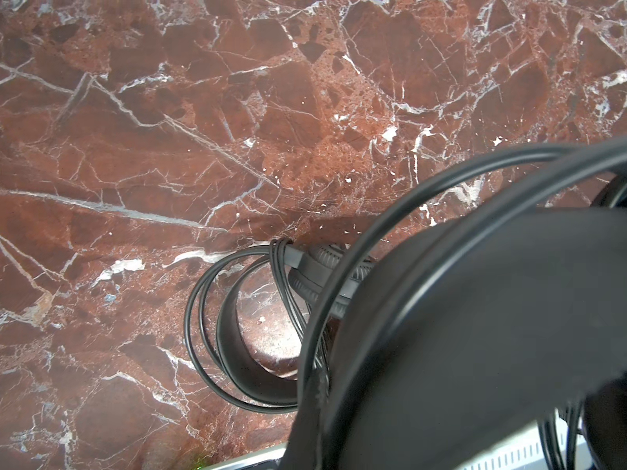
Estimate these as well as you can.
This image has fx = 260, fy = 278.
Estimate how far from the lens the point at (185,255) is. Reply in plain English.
The depth is 31.2cm.

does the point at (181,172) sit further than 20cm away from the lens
Yes.

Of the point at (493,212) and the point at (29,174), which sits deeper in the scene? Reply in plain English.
That's the point at (29,174).

